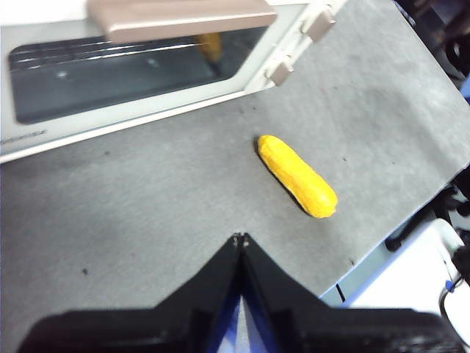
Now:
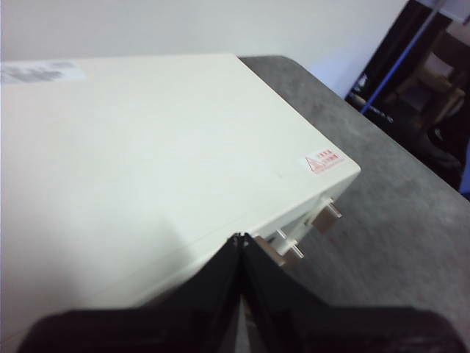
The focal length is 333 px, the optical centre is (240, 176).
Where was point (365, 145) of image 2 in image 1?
[377, 18]
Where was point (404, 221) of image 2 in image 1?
[393, 92]
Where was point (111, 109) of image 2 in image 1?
out of view
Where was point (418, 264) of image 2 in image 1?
[395, 128]
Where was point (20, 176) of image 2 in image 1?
out of view
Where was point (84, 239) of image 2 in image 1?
out of view
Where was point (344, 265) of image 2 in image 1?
[327, 110]
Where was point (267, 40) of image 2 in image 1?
out of view
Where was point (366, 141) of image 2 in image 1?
[380, 16]
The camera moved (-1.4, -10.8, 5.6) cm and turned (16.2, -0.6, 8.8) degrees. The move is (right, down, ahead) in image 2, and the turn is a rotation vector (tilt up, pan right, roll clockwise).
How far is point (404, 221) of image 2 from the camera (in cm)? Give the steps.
Match in image 1: (393, 92)
Lens distortion: small
Corrected for the turn = (393, 92) rotated by (-16.2, 0.6, -8.8) degrees = (384, 166)
Disparity in y = 166 - 221 = -55 px
Pixels from centre = 166 - 176 = -10 px
Depth = (focal length * move down - pixels from centre * move ahead) / disparity = (333 * (-10.8) - (-10) * 5.6) / (-55) = (-3596.4 - (-56)) / (-55) = -3540.4 / (-55) = 64.4 cm
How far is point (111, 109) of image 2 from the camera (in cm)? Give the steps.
Match in image 1: out of view, so can't triangulate
Depth: about 26.1 cm
